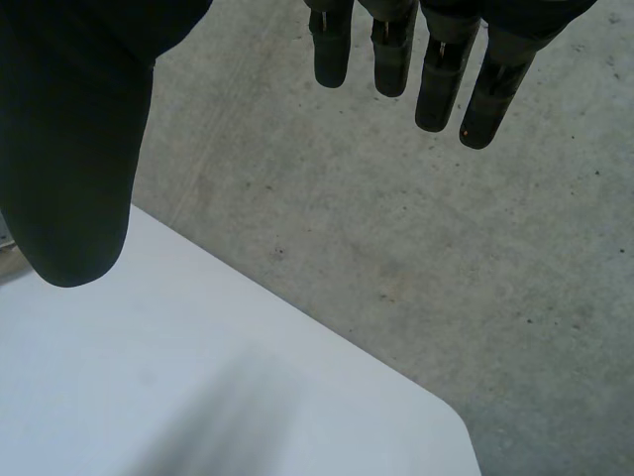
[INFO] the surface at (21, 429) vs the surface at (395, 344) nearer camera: the surface at (21, 429)
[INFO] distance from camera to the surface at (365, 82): 64 centimetres
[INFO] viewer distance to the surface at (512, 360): 68 centimetres
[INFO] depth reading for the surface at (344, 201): 68 centimetres
